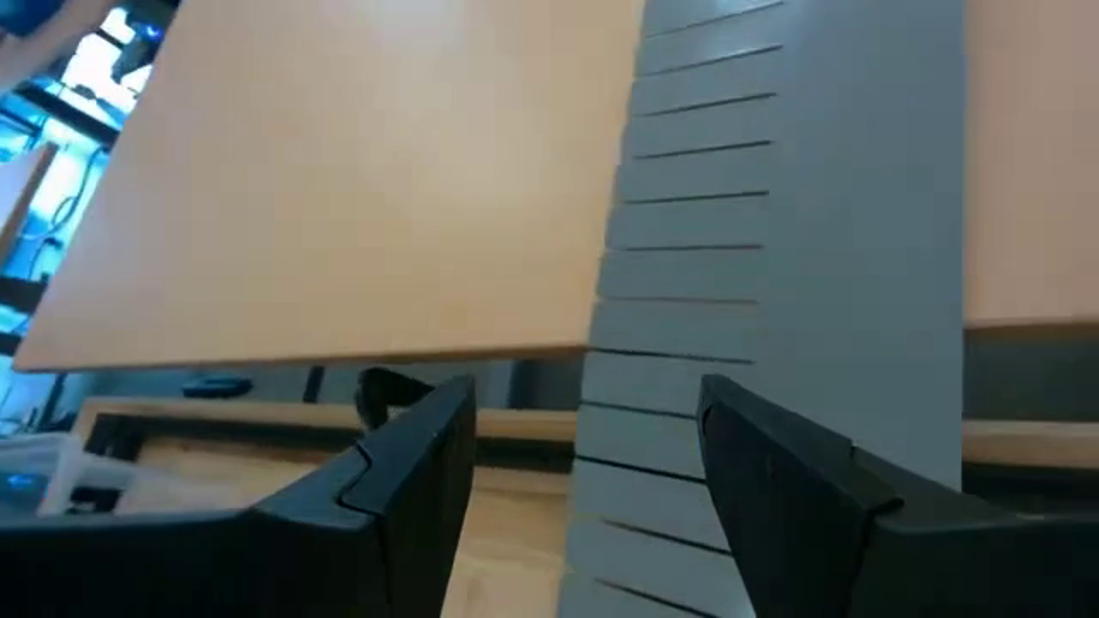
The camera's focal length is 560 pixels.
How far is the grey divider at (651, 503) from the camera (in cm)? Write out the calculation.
Actual span: about 2.9 cm
Endpoints: (645, 529), (658, 476)
Apparent span = sqrt((658 - 645)^2 + (529 - 476)^2) = 55 px
Distance from the camera = focal length * actual span / apparent span = 560 * 2.9 / 55 = 29.5 cm
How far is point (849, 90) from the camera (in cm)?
31.4
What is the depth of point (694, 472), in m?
0.293
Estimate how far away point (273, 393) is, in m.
0.535
